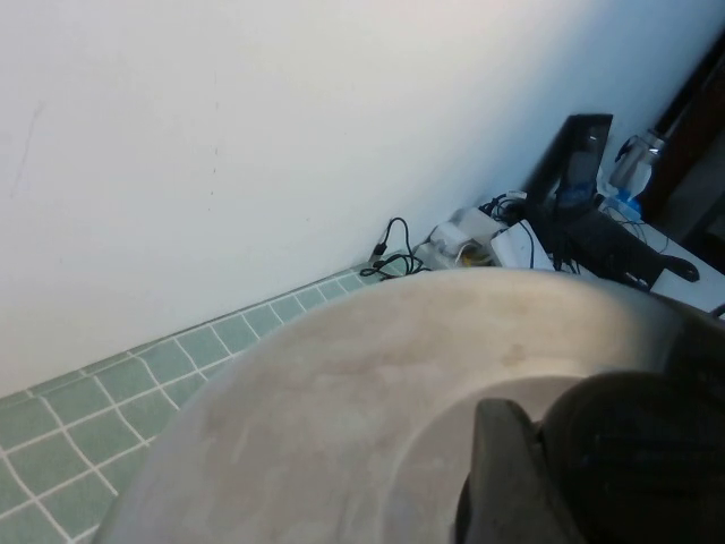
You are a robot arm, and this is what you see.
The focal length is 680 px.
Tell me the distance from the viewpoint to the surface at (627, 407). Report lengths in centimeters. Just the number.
14.3
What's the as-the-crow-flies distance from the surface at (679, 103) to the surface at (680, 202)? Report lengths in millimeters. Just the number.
268
